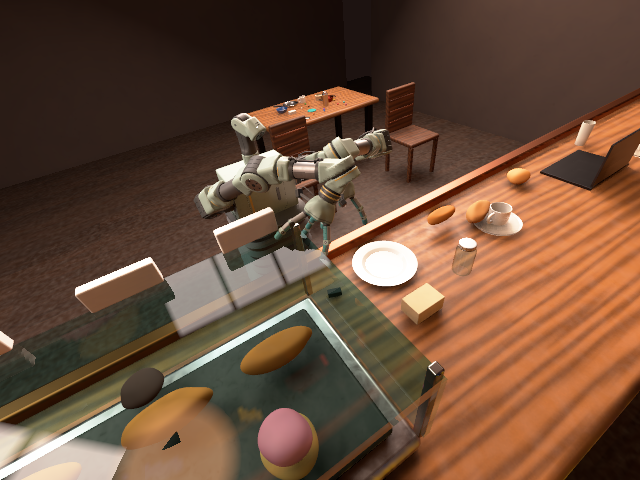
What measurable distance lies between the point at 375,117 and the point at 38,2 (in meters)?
5.06

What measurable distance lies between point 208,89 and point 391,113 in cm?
391.2

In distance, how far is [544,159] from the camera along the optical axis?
1.73 m

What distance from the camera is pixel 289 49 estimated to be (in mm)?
6126

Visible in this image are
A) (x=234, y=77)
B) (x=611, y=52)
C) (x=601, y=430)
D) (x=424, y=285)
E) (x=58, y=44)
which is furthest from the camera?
(x=234, y=77)

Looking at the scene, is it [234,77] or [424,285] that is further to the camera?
[234,77]

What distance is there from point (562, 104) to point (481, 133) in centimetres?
101.8

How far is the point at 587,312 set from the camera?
99.3 cm

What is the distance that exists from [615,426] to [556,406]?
1364 mm

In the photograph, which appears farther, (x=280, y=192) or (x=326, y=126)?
(x=326, y=126)

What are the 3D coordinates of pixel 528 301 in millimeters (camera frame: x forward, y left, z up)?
(1048, -713, -210)

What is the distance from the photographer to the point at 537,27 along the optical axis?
3.44m

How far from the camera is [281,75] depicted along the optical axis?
6.30 metres

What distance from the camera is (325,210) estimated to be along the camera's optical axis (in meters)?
0.84

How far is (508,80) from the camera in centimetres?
393.0

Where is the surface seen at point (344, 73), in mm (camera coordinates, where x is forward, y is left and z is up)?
(7013, -560, 3808)

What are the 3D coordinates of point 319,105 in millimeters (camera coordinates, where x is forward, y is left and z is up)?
(3794, 6, 1664)

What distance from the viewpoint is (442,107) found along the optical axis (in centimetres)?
493.5

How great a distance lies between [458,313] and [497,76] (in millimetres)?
4250

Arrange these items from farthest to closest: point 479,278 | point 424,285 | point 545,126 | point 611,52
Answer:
point 545,126 → point 611,52 → point 479,278 → point 424,285

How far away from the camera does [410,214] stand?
56.94 inches

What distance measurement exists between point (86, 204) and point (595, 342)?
17.133ft

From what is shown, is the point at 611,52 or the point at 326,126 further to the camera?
the point at 326,126
